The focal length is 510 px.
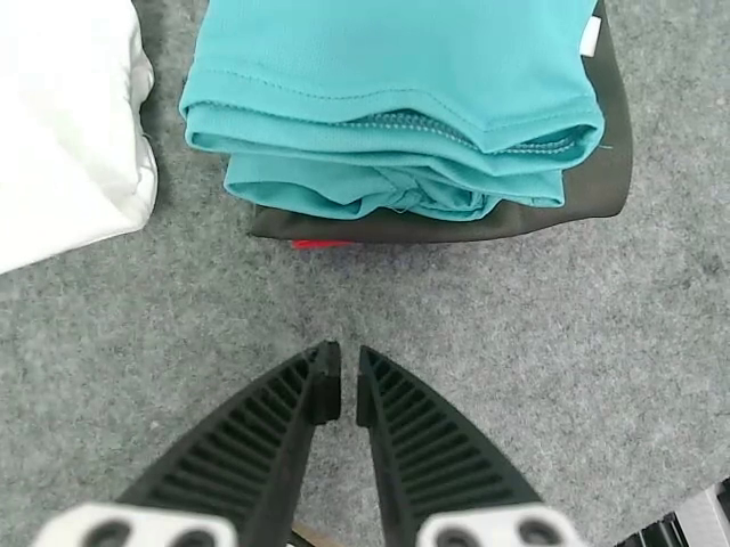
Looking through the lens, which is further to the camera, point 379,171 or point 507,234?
point 507,234

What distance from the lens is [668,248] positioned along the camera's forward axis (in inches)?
10.63

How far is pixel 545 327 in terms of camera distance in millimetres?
251

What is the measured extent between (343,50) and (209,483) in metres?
0.149

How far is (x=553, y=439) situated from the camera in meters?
0.246

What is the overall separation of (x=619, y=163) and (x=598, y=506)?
0.162 meters

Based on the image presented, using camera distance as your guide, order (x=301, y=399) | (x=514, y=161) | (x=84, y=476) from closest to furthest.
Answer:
(x=301, y=399) → (x=514, y=161) → (x=84, y=476)

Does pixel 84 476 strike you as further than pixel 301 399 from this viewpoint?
Yes

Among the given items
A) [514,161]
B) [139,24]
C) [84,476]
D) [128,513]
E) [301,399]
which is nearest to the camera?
[128,513]

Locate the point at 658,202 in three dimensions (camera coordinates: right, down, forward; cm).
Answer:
(14.9, -3.8, 27.2)

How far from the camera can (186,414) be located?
0.213 meters

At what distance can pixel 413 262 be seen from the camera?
0.240 meters

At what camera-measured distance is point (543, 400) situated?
0.247m

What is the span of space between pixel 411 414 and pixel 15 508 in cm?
18.2

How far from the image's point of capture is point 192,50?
22.8cm

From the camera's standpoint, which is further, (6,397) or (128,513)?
(6,397)

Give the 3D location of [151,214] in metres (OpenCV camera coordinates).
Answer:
(-0.095, -0.025, 0.217)

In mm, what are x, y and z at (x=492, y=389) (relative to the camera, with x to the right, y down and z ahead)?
(54, 54, 242)

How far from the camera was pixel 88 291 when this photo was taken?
0.209 meters

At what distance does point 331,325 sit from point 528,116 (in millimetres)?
117

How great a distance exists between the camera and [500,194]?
0.189 meters

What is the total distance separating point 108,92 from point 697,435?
0.318 meters

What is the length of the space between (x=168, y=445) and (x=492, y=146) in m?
0.172
